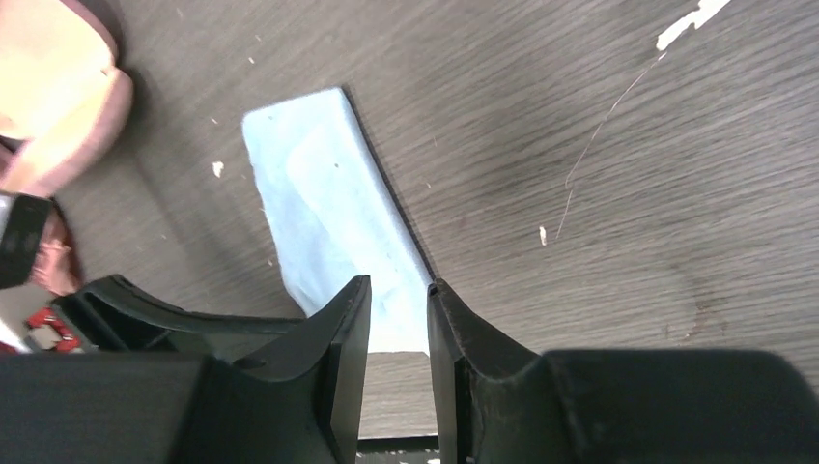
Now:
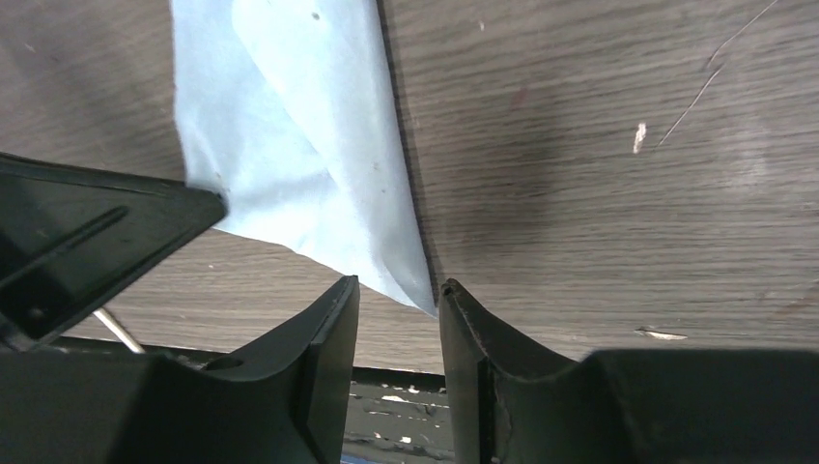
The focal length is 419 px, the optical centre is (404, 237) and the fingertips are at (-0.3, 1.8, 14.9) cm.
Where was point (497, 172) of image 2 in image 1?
[463, 271]
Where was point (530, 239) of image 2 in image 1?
[497, 314]
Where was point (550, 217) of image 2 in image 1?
[505, 296]
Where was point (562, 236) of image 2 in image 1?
[517, 308]
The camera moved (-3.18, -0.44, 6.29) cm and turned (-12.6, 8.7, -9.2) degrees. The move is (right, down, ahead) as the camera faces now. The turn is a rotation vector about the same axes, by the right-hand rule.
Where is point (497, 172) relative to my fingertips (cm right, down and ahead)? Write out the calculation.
In image 1: (463, 271)
Lens distortion: small
Corrected for the turn = (463, 271) rotated by (12.6, -8.7, 9.2) degrees = (400, 183)
Shift in x = 400 - 497 = -97 px
Pixels from centre = 400 - 404 = -4 px
Depth = (focal length · move right - pixels from centre · move ahead) / shift = (419 · (-3.18) - (-4) · 6.29) / (-97) = (-1332.42 - (-25.16)) / (-97) = -1307.26 / (-97) = 13.5 cm
Right of the camera = (x - centre x) · depth / focal length = (497 - 404) · 13.5 / 419 = 3.0 cm
Down from the camera = (y - centre y) · depth / focal length = (172 - 237) · 13.5 / 419 = -2.1 cm
From the fingertips = (right, down, depth) - fingertips = (3.0, -2.1, 13.5) - (-0.3, 1.8, 14.9) = (3.3, -3.9, -1.4) cm
Between the fingers? no
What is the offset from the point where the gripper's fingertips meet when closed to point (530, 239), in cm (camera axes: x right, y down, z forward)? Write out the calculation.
In image 1: (497, 314)
Lens distortion: small
Corrected for the turn = (497, 314) rotated by (12.6, -8.7, 9.2) degrees = (425, 229)
Shift in x = 425 - 530 = -105 px
Pixels from centre = 425 - 404 = 21 px
Depth = (focal length · move right - pixels from centre · move ahead) / shift = (419 · (-3.18) - 21 · 6.29) / (-105) = (-1332.42 - 132.09) / (-105) = -1464.51 / (-105) = 13.9 cm
Right of the camera = (x - centre x) · depth / focal length = (530 - 404) · 13.9 / 419 = 4.2 cm
Down from the camera = (y - centre y) · depth / focal length = (239 - 237) · 13.9 / 419 = 0.1 cm
From the fingertips = (right, down, depth) - fingertips = (4.2, 0.1, 13.9) - (-0.3, 1.8, 14.9) = (4.5, -1.7, -1.0) cm
Between the fingers? no
